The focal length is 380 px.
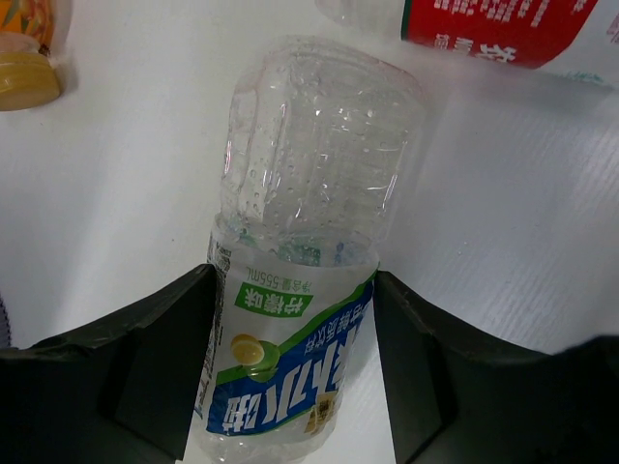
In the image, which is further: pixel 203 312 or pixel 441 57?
pixel 441 57

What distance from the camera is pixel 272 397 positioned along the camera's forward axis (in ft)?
0.457

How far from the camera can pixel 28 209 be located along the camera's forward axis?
0.238m

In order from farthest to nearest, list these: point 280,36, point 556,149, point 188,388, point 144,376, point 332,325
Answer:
point 280,36
point 556,149
point 332,325
point 188,388
point 144,376

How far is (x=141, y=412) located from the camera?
85mm

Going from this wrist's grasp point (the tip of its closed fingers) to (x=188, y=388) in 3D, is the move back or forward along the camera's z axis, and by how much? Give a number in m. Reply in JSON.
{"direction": "back", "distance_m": 0.033}

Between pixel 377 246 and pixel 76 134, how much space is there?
0.609 ft

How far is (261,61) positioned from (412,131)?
0.082 m

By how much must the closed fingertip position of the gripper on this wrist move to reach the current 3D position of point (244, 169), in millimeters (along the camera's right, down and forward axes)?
(-26, -49, 38)

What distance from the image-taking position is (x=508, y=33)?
11.8 cm

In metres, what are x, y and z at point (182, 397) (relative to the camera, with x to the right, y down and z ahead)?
(-0.038, 0.048, 0.112)

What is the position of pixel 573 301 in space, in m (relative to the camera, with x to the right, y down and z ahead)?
(0.116, 0.029, 0.166)

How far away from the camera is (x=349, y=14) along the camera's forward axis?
0.175 m

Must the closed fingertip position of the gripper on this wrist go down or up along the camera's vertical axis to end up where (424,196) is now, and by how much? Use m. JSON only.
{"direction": "up", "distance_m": 0.035}

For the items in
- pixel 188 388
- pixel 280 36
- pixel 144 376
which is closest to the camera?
pixel 144 376

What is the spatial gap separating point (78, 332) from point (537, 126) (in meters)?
0.181

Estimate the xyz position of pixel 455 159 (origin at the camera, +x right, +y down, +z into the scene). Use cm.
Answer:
(6.6, -3.5, 17.1)

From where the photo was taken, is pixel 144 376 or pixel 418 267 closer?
pixel 144 376

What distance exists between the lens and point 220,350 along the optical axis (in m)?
0.138

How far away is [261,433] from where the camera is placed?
5.65 inches

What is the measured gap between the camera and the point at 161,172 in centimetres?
21.0

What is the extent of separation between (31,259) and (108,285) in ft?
0.200

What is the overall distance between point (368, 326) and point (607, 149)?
129 mm

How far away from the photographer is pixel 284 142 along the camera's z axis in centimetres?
17.2

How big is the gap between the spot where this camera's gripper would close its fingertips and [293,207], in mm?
39

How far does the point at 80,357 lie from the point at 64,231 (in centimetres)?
20.6

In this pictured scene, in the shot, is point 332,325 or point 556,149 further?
point 556,149
